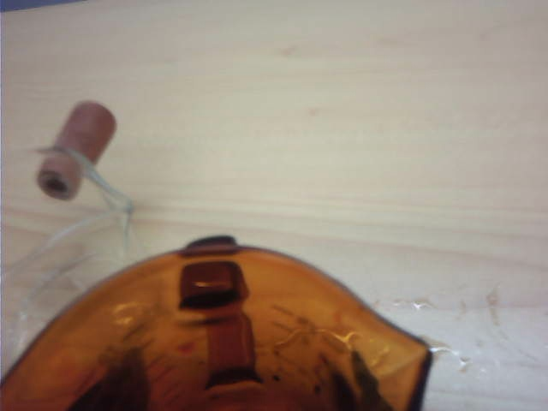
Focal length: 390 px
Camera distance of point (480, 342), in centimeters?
12
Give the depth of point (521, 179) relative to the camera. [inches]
6
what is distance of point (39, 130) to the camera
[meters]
0.26
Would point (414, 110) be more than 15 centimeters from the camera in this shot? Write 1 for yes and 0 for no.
1
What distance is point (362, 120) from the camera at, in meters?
0.20
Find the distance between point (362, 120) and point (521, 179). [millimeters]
79
